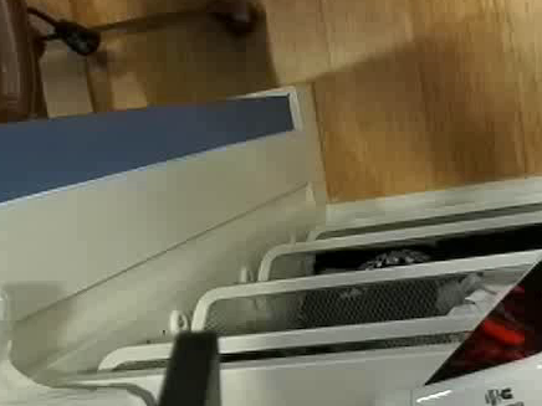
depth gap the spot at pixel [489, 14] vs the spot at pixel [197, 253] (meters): 0.4
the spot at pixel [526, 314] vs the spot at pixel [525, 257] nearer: spot at pixel [526, 314]
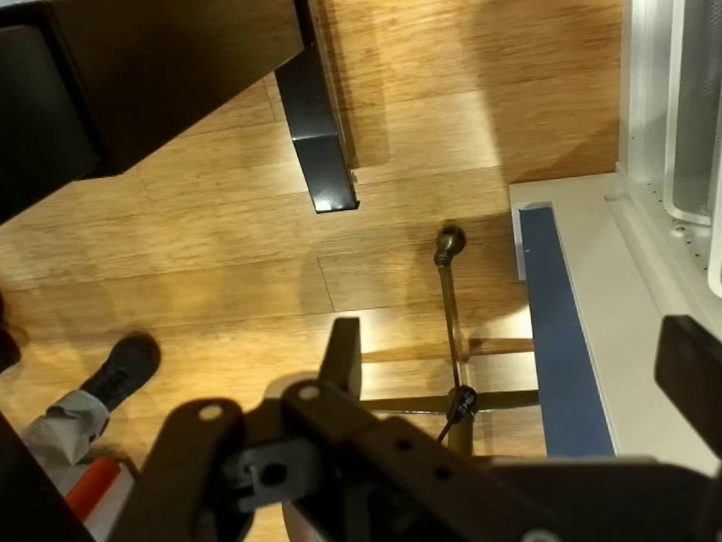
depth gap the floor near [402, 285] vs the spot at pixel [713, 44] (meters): 0.5
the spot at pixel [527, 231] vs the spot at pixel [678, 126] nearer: spot at pixel [678, 126]
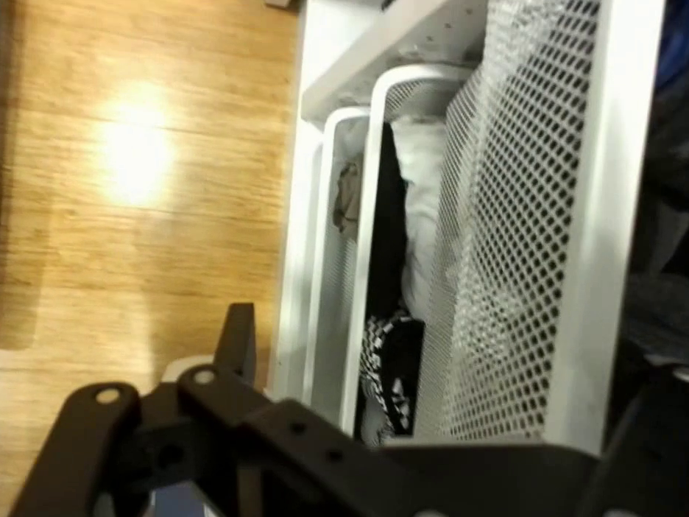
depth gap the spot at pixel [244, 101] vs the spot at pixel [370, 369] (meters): 0.3
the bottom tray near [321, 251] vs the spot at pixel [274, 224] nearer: bottom tray near [321, 251]
